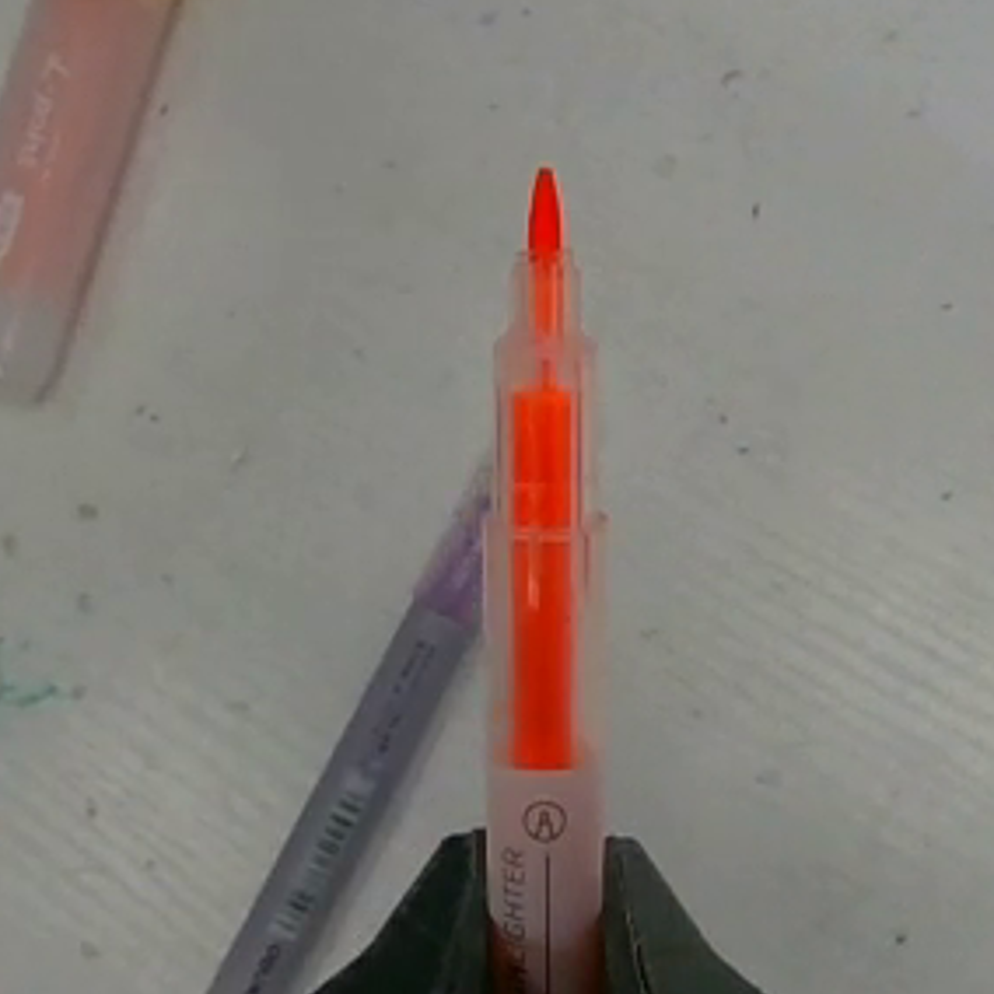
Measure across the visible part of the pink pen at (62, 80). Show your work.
Physical span ≈ 2.3 cm
Edges: (11, 64), (141, 105)
Span in the image = √((141 - 11)² + (105 - 64)²) = 136 px
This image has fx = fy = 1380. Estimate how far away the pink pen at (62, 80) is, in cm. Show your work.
Depth = focal length × physical span / span in the image = 1380 × 2.3 / 136 = 23.3 cm
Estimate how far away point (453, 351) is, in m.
0.23
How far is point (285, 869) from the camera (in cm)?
23.1
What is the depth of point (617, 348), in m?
0.23
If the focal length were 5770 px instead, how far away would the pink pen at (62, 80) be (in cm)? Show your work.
Depth = focal length × physical span / span in the image = 5770 × 2.3 / 136 = 97.6 cm
